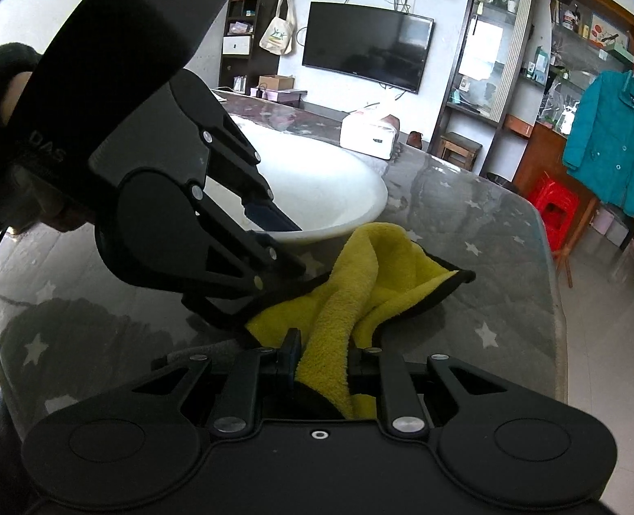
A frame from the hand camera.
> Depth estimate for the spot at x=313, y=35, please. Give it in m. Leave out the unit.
2.166
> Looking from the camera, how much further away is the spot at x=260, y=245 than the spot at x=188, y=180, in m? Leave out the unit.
0.037
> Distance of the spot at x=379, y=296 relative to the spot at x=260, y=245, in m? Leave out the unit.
0.074
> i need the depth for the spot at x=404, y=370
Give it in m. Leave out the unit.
0.082
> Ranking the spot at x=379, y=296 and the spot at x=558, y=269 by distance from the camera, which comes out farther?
spot at x=558, y=269
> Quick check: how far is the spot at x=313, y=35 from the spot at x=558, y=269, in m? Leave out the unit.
2.691
